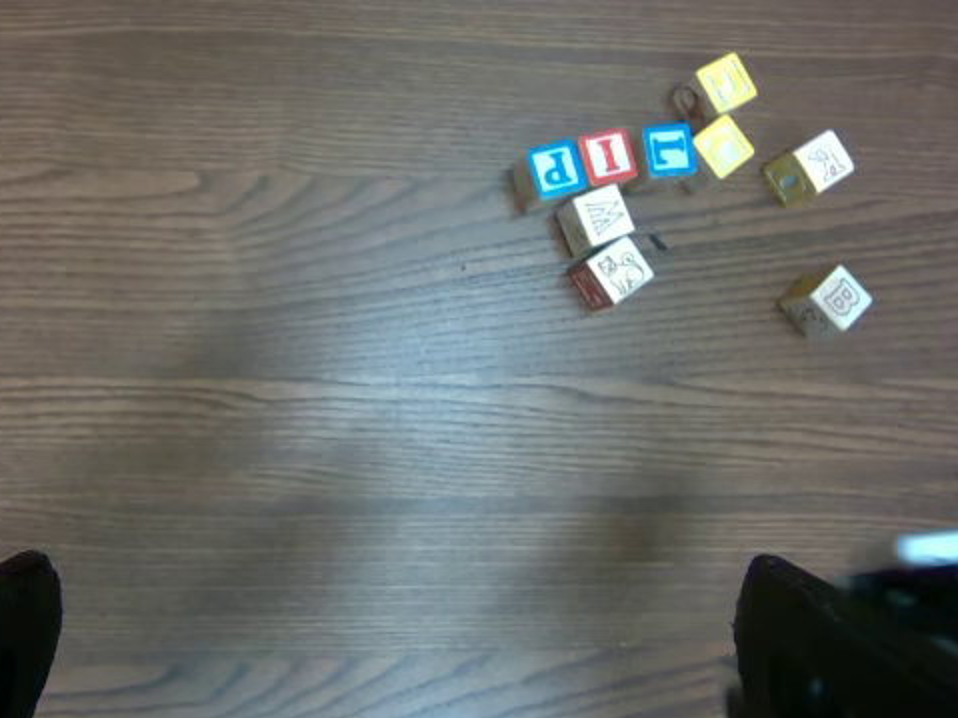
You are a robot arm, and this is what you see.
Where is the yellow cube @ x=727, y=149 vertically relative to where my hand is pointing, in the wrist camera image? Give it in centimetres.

Jog 1.6 cm up.

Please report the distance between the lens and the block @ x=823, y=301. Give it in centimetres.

38.8 cm.

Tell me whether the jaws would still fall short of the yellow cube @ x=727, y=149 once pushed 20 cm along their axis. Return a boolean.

True

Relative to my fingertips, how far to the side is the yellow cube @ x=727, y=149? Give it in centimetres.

20.3 cm right to line up with the yellow cube @ x=727, y=149.

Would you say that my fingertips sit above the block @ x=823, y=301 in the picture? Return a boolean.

False.

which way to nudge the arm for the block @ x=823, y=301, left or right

That's right.

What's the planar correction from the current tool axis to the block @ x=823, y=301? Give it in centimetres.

To center the block @ x=823, y=301 on the tool axis, the gripper moves 26.2 cm right and 6.6 cm down.

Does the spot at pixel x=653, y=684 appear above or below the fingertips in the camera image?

The spot at pixel x=653, y=684 appears below the fingertips in the camera image.

